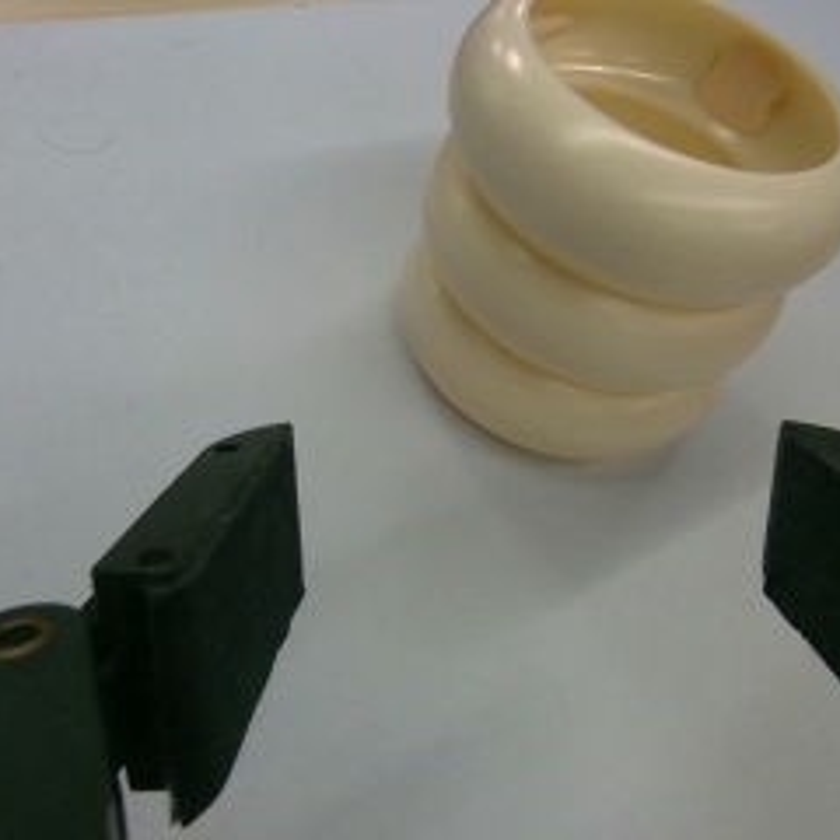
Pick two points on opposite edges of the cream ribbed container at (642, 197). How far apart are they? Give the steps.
True size: about 9.5 cm
Opposite edges: (430, 181), (812, 271)
Apparent size = sqrt((812 - 430)^2 + (271 - 181)^2) = 392 px
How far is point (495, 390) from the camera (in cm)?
20.7
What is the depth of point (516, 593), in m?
0.20
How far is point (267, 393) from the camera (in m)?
0.22
